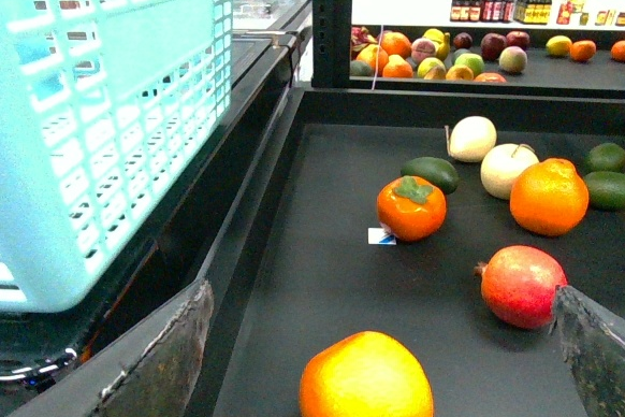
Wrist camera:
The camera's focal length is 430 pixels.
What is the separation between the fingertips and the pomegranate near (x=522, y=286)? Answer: I estimate 35.2 centimeters.
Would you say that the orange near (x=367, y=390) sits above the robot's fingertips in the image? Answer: No.
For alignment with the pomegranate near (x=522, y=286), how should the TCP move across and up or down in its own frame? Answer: To line the gripper up with the pomegranate near (x=522, y=286) in its own frame, it should move 16.3 centimeters to the right and 20.0 centimeters down.
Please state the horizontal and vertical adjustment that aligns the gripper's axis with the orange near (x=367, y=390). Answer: The in-plane displacement from the gripper axis to the orange near (x=367, y=390) amounts to 0.8 centimeters to the right and 18.3 centimeters down.
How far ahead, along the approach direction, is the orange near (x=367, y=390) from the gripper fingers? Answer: Something like 11.2 centimeters.
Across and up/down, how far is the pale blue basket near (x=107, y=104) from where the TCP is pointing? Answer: 13.7 centimeters to the left and 0.2 centimeters up, roughly.
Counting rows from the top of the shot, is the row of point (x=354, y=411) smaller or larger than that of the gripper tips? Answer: The row number is larger for point (x=354, y=411).
